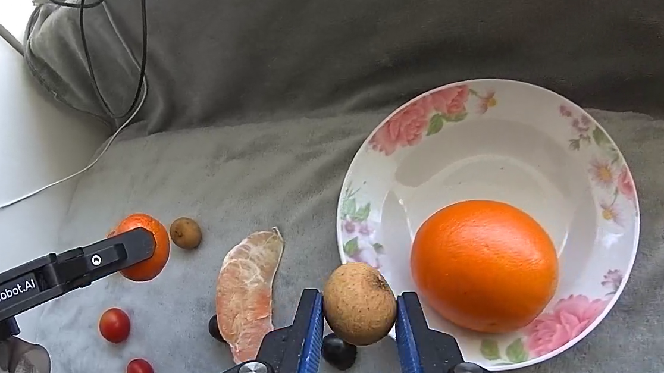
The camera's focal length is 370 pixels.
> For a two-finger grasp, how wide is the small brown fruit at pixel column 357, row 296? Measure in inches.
0.9in wide.
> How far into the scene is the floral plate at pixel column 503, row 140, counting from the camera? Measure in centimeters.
Roughly 22.8cm from the viewpoint.
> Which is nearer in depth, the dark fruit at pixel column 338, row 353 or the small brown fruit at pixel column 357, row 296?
I'd say the small brown fruit.
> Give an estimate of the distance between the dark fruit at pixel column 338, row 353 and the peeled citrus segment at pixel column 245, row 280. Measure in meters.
It's about 0.080m.
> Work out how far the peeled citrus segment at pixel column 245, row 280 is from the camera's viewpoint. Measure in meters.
Roughly 0.234m.
